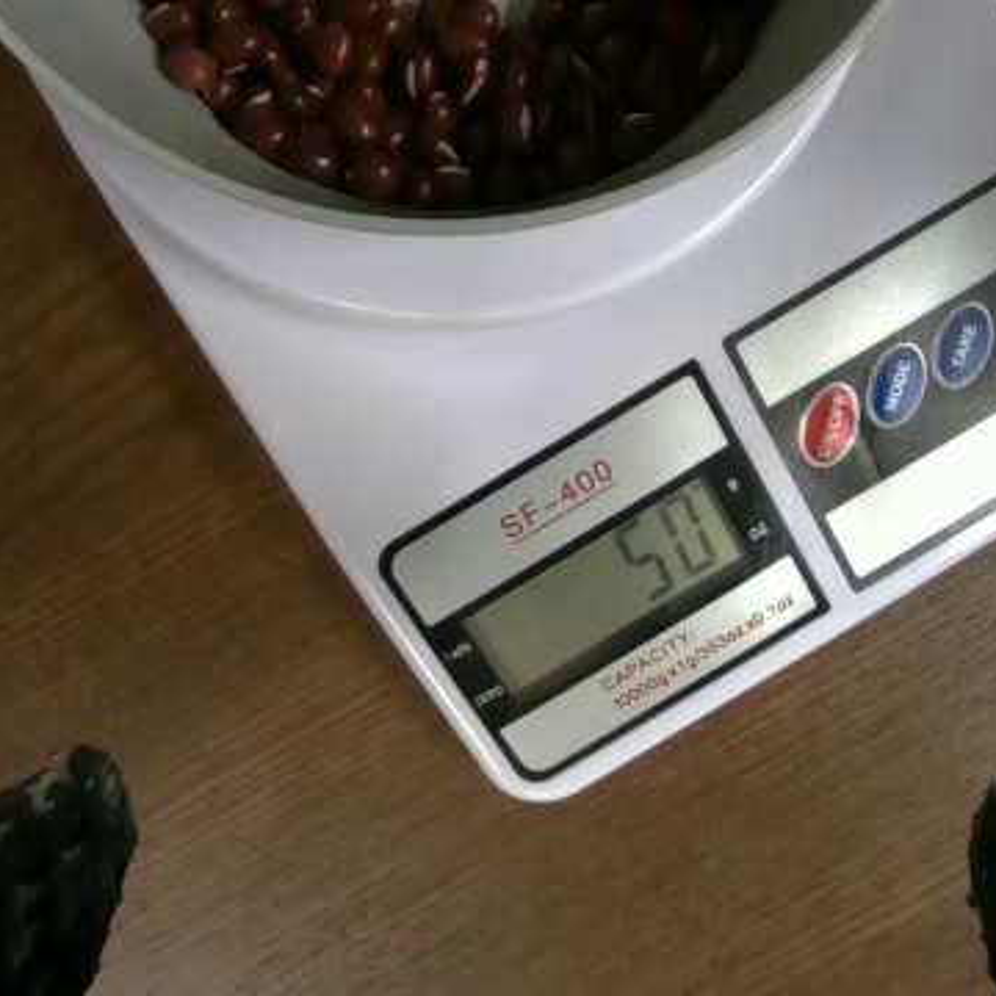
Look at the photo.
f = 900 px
- What is the forward (approach-axis) distance from the jaw tips to the scale at [632, 482]?
- Approximately 7.9cm.
- Give the two-axis move, ignoring depth, that centers the gripper on the scale at [632, 482].
- 1.2cm right and 0.3cm up, roughly.
